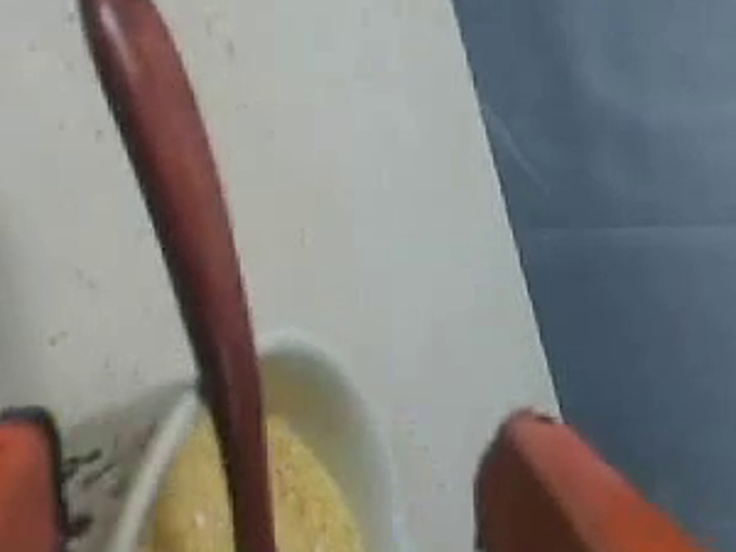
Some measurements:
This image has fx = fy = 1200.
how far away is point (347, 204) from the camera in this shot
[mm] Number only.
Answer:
387
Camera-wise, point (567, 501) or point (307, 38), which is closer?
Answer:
point (567, 501)
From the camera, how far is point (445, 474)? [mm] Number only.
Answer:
476
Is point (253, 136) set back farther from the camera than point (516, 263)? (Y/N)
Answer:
N
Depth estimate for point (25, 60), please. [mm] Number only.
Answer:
233
